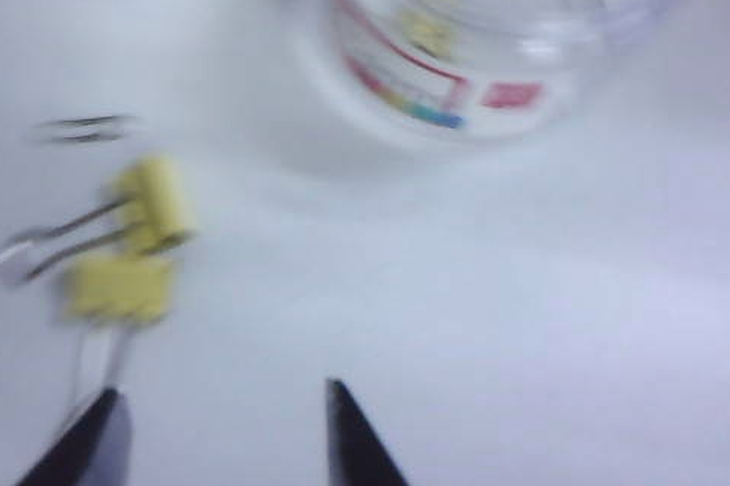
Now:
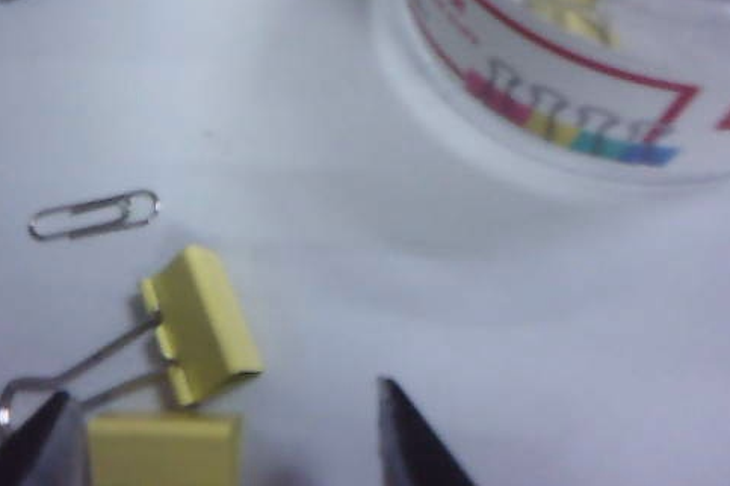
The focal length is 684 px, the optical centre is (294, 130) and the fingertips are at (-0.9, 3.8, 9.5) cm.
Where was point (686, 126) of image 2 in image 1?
[463, 102]
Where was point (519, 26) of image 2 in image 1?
[375, 30]
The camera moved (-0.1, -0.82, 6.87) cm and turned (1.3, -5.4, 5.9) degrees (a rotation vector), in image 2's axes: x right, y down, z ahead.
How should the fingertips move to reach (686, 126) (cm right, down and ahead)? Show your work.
Match in image 1: (463, 102)
Lens distortion: small
Without the rotation = (463, 102) rotated by (-1.3, 5.4, -5.9) degrees = (530, 96)
Shift in x = 530 − 686 = -156 px
Pixels from centre = 530 − 294 = 236 px
Depth = (focal length × move right − pixels from centre × move ahead) / shift = (684 × (-0.1) − 236 × 6.87) / (-156) = (-68.4 − 1621.32) / (-156) = -1689.72 / (-156) = 10.8 cm
Right of the camera = (x − centre x) × depth / focal length = (686 − 294) × 10.8 / 684 = 6.2 cm
Down from the camera = (y − centre y) × depth / focal length = (126 − 130) × 10.8 / 684 = -0.1 cm
Offset = (right, down, depth) − fingertips = (6.2, -0.1, 10.8) − (-0.9, 3.8, 9.5) = (7.1, -3.9, 1.3) cm
Would the fingertips close on that exact spot? no
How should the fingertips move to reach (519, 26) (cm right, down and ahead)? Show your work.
Match in image 1: (375, 30)
Lens distortion: small
Without the rotation = (375, 30) rotated by (-1.3, 5.4, -5.9) degrees = (431, 33)
Shift in x = 431 − 519 = -88 px
Pixels from centre = 431 − 294 = 137 px
Depth = (focal length × move right − pixels from centre × move ahead) / shift = (684 × (-0.1) − 137 × 6.87) / (-88) = (-68.4 − 941.19) / (-88) = -1009.59 / (-88) = 11.5 cm
Right of the camera = (x − centre x) × depth / focal length = (519 − 294) × 11.5 / 684 = 3.8 cm
Down from the camera = (y − centre y) × depth / focal length = (26 − 130) × 11.5 / 684 = -1.7 cm
Offset = (right, down, depth) − fingertips = (3.8, -1.7, 11.5) − (-0.9, 3.8, 9.5) = (4.7, -5.5, 2.0) cm
Would the fingertips close on that exact spot? no
